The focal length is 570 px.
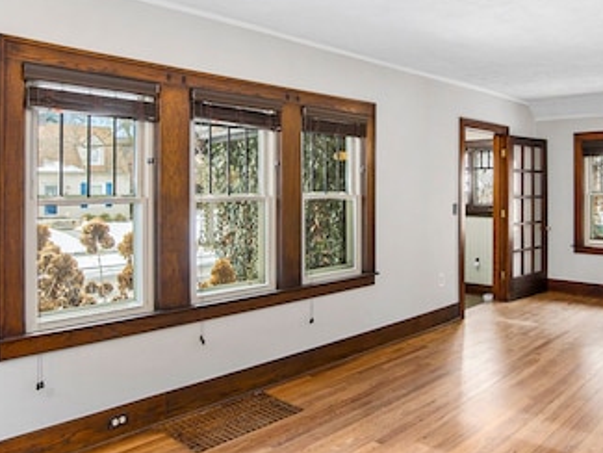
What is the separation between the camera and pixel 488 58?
4840 millimetres

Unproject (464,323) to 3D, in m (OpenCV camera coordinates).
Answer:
(1.78, 1.05, 6.11)

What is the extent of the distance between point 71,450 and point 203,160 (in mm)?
1843

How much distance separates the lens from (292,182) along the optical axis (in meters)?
4.52

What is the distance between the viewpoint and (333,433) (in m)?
3.59

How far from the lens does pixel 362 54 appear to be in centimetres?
484

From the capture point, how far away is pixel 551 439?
333cm

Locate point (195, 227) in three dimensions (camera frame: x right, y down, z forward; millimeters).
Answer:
(-672, -7, 3939)

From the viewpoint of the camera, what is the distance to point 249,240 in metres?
4.44

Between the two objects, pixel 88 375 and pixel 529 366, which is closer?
pixel 88 375

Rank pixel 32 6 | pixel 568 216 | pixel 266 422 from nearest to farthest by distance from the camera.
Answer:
pixel 32 6
pixel 266 422
pixel 568 216

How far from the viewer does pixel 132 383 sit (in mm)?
3732

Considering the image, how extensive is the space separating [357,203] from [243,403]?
6.32 feet

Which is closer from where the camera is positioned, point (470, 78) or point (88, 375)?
point (88, 375)

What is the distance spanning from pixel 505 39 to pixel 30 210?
11.2 feet

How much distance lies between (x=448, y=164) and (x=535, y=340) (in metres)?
1.99

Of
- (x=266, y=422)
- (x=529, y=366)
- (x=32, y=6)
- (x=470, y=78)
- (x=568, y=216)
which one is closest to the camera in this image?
(x=32, y=6)

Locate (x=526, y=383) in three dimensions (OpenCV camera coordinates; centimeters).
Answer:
(171, 119, 425)

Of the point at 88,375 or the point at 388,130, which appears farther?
the point at 388,130

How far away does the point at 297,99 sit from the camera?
4.47 metres

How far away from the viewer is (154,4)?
3.64 m

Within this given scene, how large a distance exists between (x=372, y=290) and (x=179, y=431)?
211 centimetres

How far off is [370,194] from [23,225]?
9.10 ft
